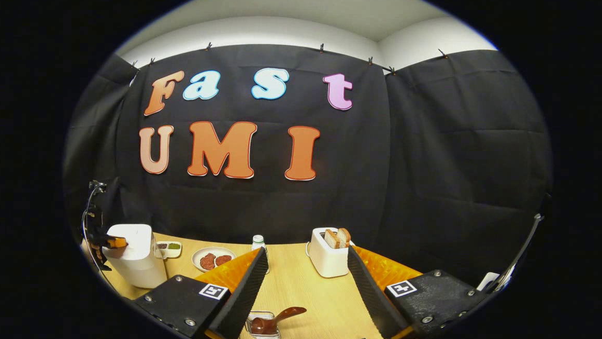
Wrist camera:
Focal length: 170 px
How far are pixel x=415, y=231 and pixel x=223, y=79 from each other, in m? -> approx. 1.403 meters
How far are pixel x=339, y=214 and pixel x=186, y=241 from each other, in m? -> approx. 0.886 meters
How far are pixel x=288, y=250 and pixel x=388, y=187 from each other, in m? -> approx. 0.692 meters
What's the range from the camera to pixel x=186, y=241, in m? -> approx. 0.652 meters
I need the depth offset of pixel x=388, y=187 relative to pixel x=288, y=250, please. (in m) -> approx. 0.181 meters
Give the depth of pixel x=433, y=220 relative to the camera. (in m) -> approx. 0.560 meters
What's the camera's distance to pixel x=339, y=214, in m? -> approx. 0.876 meters
